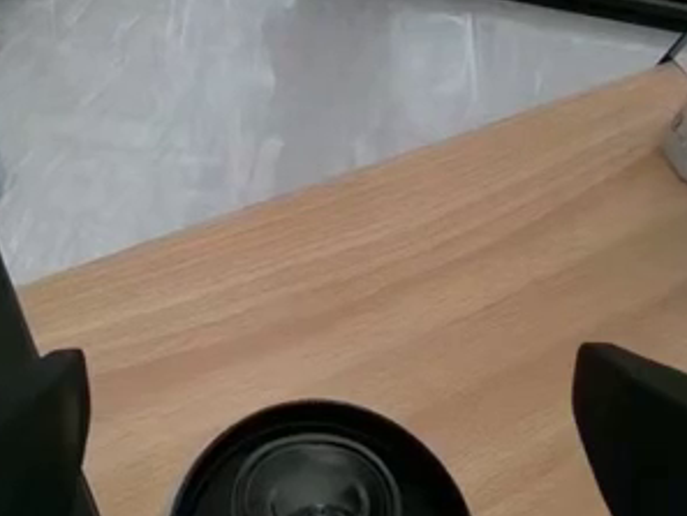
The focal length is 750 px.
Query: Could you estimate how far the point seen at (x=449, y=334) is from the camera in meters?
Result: Around 0.339 meters
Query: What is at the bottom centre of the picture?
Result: a round black object with raised rings
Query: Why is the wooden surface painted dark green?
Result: The wooden surface isn't dark green; it is a light brown with visible grain.
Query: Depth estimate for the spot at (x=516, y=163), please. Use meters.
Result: Around 0.394 meters
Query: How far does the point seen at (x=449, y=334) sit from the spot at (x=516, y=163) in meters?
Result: Around 0.107 meters
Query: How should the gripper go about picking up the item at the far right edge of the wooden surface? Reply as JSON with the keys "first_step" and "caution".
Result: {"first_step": "Move the camera to the right to see the whole item before choosing a grip", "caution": "Close the fingers gently and avoid pushing it off the edge of the surface"}
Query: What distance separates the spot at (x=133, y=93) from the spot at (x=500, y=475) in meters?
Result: Around 0.277 meters
